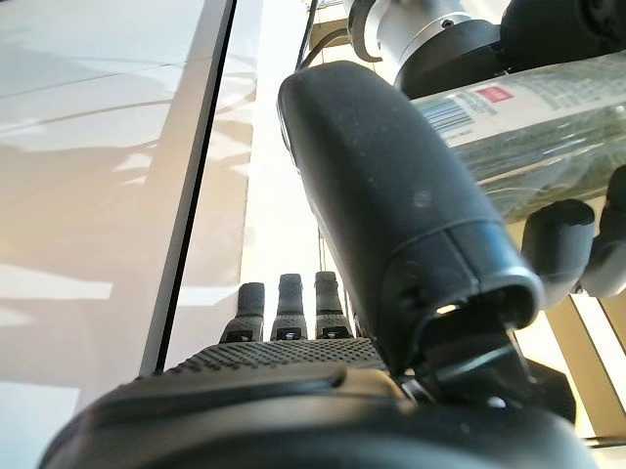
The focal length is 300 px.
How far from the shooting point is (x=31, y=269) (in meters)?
0.248

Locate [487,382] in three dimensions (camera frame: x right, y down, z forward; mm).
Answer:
(33, 29, 55)

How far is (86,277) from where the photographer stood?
23.1cm

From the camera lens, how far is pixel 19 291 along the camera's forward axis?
240 mm

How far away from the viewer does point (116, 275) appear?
0.742 ft

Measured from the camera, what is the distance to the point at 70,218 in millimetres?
265

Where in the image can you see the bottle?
(548, 127)

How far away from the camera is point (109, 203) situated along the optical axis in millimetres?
263

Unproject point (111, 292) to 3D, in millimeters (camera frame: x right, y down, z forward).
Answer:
(-145, 47, 220)

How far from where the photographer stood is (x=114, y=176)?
278 millimetres

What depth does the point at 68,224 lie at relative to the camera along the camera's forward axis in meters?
0.262
